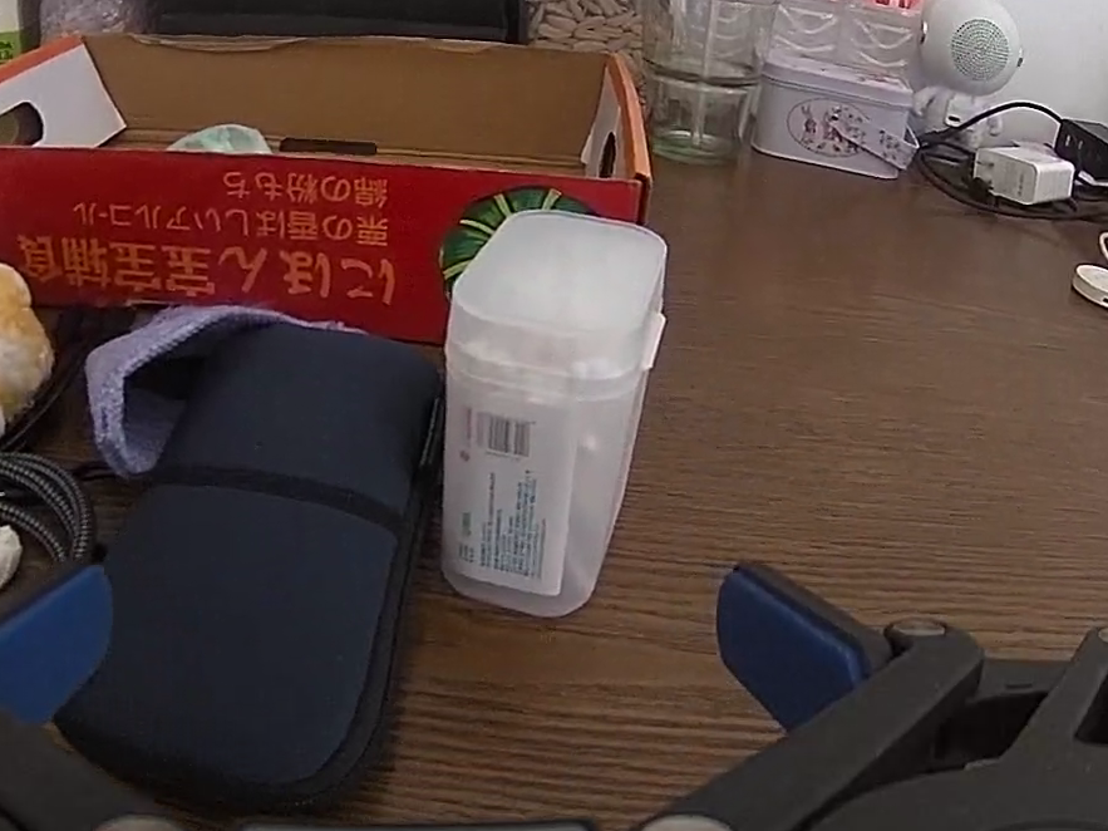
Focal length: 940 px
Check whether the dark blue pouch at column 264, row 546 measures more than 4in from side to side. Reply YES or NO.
NO
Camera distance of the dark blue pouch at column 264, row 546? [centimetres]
The dark blue pouch at column 264, row 546 sits about 20.0cm away.
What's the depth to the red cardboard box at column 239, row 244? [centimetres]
Its depth is about 33.4cm.
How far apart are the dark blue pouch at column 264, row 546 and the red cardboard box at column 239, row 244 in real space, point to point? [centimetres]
16.0cm or so.
